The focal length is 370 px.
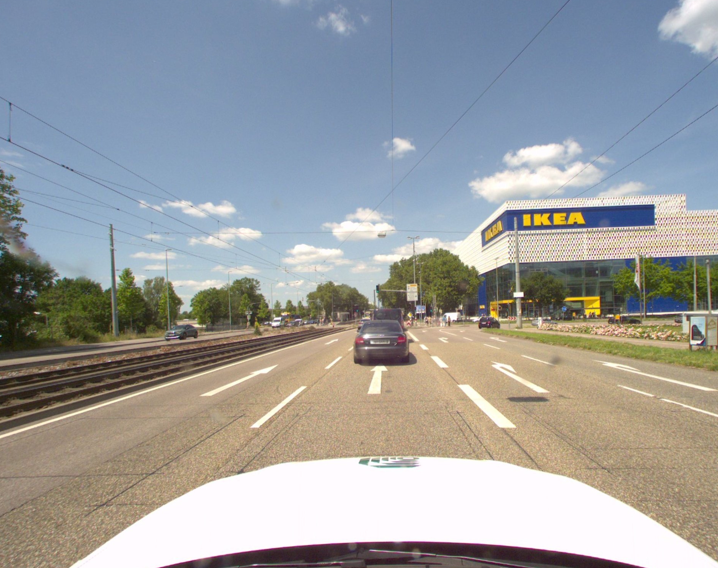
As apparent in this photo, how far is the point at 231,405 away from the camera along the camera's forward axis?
662 cm

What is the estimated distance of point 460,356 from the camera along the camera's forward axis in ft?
43.7

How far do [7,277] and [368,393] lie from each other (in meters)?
34.5

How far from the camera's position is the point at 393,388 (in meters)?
7.71

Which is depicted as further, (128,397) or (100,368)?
(100,368)

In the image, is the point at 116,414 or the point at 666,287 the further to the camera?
the point at 666,287

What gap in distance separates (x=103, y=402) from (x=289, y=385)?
349 cm

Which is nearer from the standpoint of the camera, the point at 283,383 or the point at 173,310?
the point at 283,383

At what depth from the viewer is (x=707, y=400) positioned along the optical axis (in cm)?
585

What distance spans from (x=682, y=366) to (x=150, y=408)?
13.0 metres

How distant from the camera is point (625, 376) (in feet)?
27.5

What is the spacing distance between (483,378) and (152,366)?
454 inches

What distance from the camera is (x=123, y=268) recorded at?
4584 cm

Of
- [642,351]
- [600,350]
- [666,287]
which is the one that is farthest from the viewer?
[666,287]

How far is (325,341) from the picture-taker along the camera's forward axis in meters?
24.9

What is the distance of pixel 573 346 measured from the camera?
638 inches

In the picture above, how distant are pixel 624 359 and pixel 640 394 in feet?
20.4

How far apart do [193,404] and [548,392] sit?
22.1ft

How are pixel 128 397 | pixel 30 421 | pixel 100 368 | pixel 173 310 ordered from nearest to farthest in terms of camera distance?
pixel 30 421, pixel 128 397, pixel 100 368, pixel 173 310

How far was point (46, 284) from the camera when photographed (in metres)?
29.5

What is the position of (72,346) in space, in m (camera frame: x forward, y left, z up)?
(32.59, 23.93, -5.30)

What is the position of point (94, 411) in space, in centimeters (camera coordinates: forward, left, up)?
(664, 458, -220)

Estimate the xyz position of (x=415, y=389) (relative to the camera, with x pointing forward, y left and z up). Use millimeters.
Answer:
(7622, -1228, -2206)
